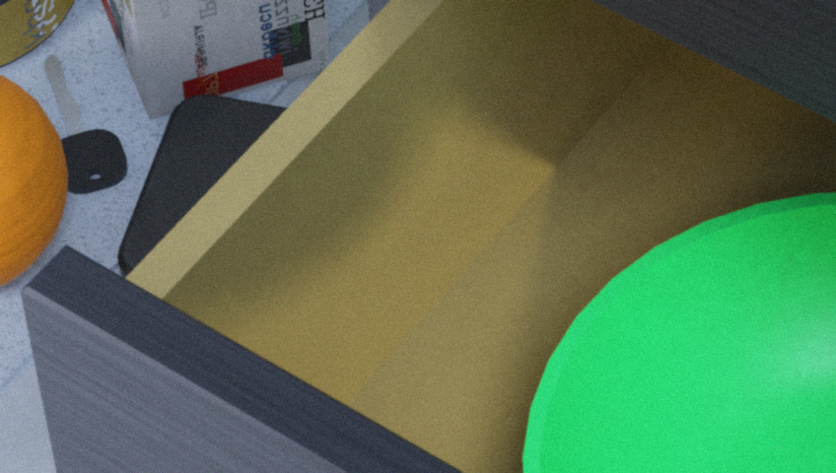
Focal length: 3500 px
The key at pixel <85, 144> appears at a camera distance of 41.1 in.
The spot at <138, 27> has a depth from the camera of 40.2 in.
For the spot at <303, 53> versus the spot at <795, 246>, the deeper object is the spot at <303, 53>.
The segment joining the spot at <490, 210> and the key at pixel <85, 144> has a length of 14.1 in.
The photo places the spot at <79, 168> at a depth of 40.9 in.
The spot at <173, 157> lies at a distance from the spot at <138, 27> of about 1.6 in.
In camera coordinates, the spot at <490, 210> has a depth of 27.8 in.
